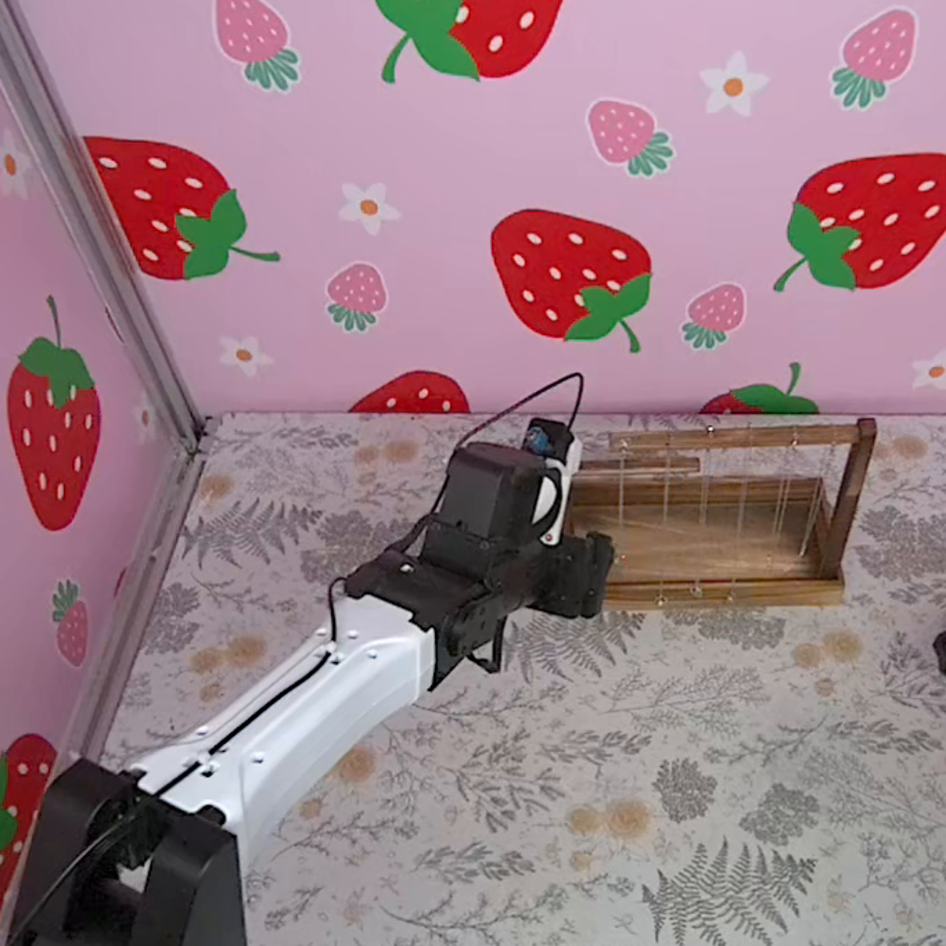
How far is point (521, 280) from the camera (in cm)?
112.2
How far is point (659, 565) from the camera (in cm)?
111.4
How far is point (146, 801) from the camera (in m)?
0.463
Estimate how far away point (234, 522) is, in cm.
114.2
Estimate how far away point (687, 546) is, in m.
1.120
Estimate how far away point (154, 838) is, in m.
0.476
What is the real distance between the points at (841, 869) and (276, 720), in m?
0.569
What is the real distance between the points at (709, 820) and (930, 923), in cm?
20.5
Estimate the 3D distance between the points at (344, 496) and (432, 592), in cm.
58.6
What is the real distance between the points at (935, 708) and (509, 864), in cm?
43.8
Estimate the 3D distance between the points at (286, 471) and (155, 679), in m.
0.291
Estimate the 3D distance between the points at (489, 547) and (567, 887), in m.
0.378
